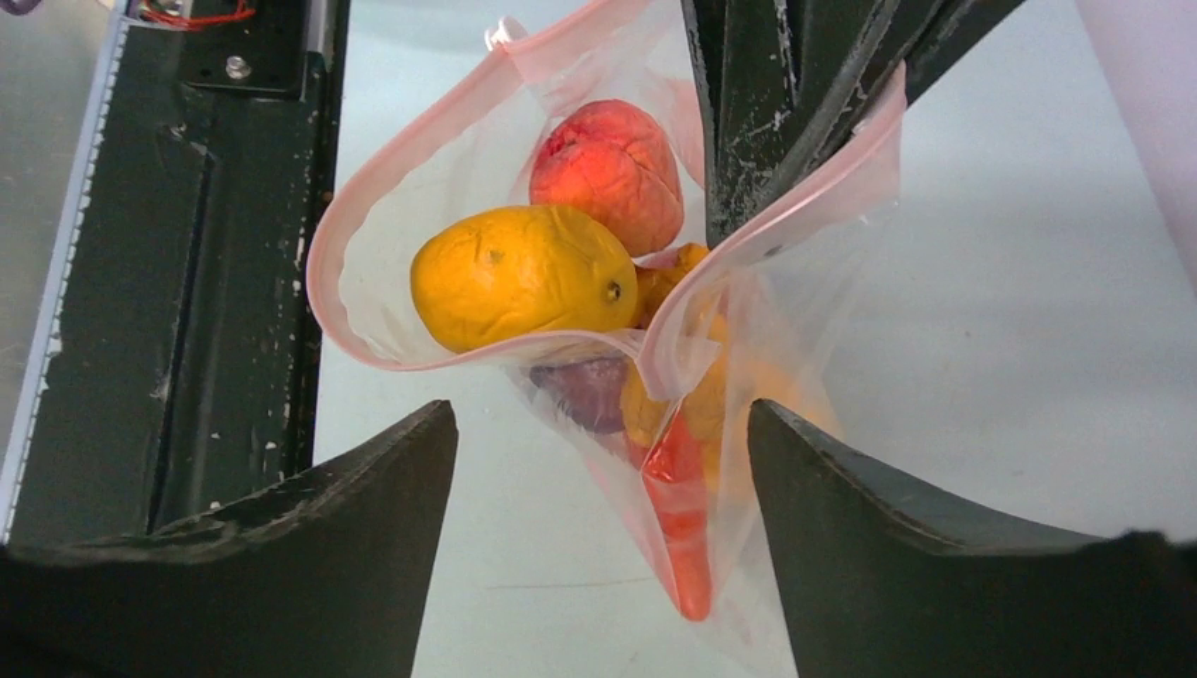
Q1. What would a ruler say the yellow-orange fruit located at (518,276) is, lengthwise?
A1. 7.0 centimetres

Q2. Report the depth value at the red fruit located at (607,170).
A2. 20.2 centimetres

